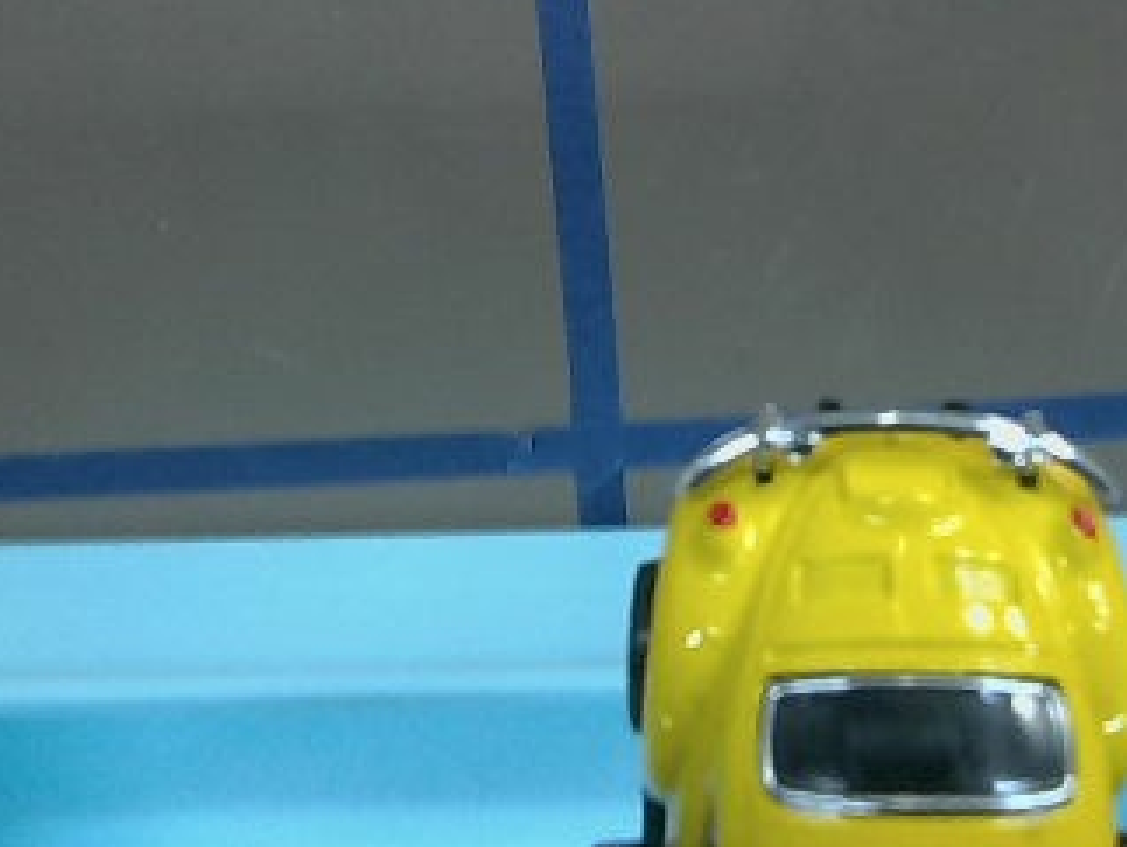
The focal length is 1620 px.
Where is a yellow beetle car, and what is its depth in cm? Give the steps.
Position in the image: (887, 687)
Opposite edges: (652, 797), (1118, 797)
Apparent size = 1118 - 652 = 466 px
Actual size ≈ 4.1 cm
Depth = focal length · actual size / apparent size = 1620 · 4.1 / 466 = 14.3 cm
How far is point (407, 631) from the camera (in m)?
0.264
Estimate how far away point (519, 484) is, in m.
0.333
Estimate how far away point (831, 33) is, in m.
0.315
